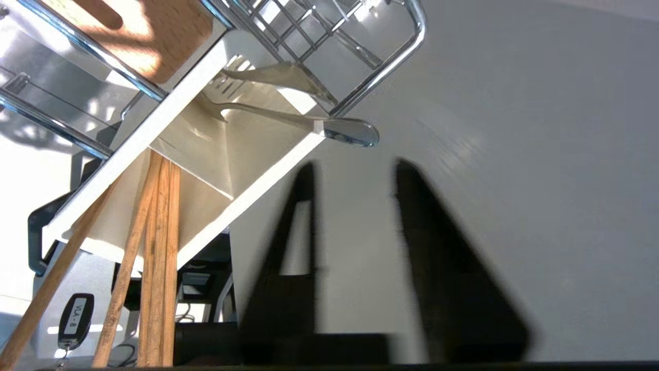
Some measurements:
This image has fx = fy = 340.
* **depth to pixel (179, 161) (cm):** 19.8
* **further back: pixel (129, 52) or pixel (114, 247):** pixel (114, 247)
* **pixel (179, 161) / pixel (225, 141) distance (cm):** 5.0
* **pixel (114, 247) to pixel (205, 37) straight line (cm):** 14.1
